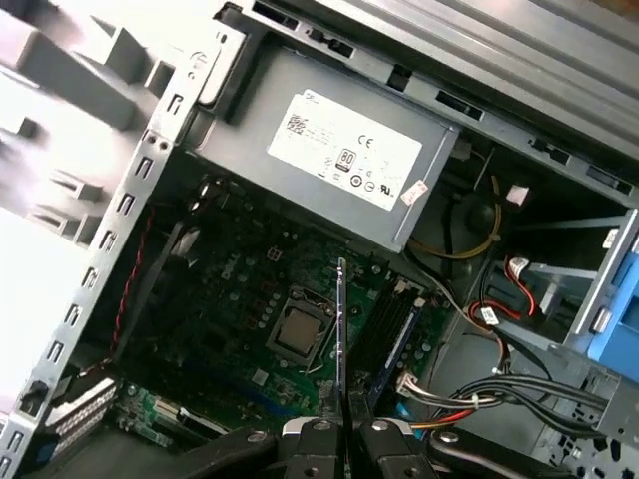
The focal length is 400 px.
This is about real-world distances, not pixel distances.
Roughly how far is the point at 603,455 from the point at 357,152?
0.34 metres

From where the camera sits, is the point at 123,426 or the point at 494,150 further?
the point at 123,426

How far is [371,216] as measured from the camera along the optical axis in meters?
0.22

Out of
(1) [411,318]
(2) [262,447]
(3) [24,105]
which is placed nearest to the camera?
(2) [262,447]

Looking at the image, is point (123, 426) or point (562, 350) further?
point (123, 426)

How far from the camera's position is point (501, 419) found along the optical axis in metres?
0.39

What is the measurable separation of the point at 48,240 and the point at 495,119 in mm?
400

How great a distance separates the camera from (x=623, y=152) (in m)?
0.21

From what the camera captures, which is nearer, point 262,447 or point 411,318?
point 262,447

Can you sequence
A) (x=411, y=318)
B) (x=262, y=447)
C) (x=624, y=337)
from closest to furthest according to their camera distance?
(x=262, y=447) < (x=624, y=337) < (x=411, y=318)

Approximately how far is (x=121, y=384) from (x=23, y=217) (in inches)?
7.35

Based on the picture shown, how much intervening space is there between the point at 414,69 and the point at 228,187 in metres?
0.21

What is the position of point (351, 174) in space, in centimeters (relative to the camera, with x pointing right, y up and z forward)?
(1.9, 4.0, 22.4)

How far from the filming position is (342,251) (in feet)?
1.20

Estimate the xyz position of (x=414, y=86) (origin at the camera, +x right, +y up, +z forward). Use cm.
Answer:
(5.2, 8.6, 21.4)

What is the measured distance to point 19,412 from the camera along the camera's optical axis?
21.1 cm

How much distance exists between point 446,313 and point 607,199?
0.18 m

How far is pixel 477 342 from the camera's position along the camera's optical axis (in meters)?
0.38

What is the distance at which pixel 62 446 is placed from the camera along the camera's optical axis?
0.29 metres

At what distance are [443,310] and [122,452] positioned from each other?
1.030ft

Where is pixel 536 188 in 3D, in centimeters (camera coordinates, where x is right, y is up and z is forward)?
(12.5, 3.3, 22.6)

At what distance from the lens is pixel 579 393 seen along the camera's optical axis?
0.28 metres

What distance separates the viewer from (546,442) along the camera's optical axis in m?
0.38
